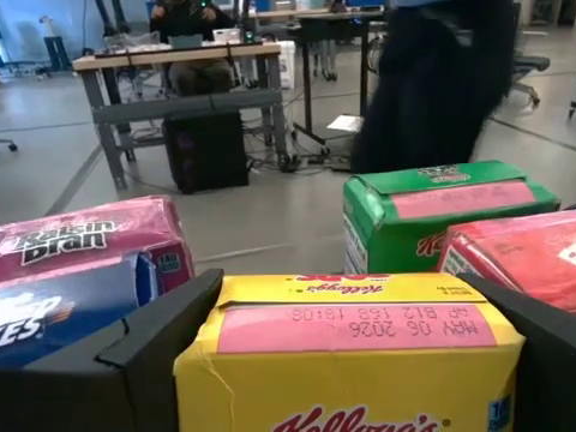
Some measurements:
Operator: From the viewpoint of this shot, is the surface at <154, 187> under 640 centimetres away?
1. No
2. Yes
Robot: 2. Yes
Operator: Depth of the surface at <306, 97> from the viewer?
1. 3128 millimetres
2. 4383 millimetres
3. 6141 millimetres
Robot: 1. 3128 millimetres
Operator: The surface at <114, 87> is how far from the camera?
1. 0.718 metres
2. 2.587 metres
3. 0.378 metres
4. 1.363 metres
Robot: 2. 2.587 metres
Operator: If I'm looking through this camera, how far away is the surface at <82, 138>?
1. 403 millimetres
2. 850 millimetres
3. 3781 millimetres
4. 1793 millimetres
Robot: 3. 3781 millimetres
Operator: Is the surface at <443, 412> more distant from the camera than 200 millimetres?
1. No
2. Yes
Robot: 1. No
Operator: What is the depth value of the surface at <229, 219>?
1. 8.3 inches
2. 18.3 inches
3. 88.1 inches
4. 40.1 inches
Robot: 3. 88.1 inches
